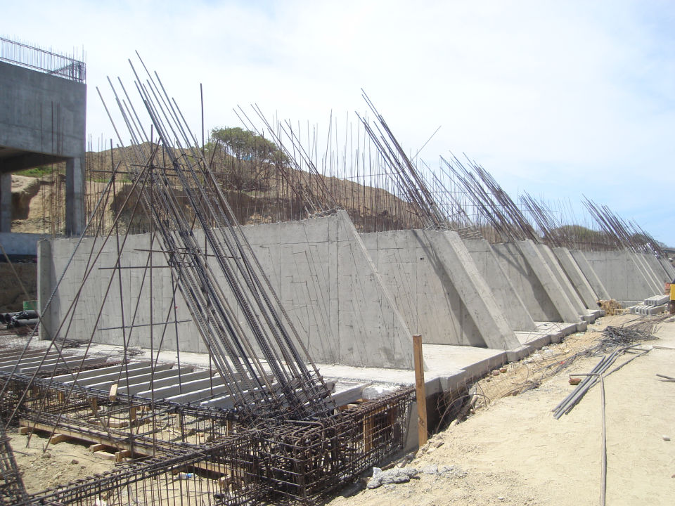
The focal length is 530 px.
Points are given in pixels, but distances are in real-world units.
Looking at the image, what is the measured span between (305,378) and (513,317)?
8505 mm

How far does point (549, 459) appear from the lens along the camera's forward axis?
216 inches

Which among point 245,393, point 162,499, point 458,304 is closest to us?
point 162,499

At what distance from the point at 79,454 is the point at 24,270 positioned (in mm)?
18806

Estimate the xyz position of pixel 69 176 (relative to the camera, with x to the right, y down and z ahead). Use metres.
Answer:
(-10.88, -3.09, 21.69)

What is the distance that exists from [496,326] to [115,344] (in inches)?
377

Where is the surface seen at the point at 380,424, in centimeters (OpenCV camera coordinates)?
(51, 207, 645)

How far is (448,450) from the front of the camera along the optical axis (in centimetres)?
616

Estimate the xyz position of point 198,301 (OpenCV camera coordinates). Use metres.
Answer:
(-1.91, 0.66, 7.34)

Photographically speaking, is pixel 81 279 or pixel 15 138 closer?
pixel 81 279

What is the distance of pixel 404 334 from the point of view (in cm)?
925

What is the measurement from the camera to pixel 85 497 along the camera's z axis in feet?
13.8

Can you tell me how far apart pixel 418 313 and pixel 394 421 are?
4.96 meters

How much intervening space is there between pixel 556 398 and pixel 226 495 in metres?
4.84

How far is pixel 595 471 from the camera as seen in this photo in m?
5.09

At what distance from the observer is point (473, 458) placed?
5777mm

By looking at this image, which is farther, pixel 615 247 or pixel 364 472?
pixel 615 247

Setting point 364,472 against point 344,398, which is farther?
point 344,398

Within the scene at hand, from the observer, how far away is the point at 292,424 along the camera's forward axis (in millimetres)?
5746

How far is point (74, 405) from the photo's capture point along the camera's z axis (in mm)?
8039

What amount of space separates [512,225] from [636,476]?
12.1 metres

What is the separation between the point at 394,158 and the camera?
12242mm

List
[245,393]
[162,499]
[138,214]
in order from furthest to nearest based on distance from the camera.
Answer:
[138,214] > [245,393] > [162,499]
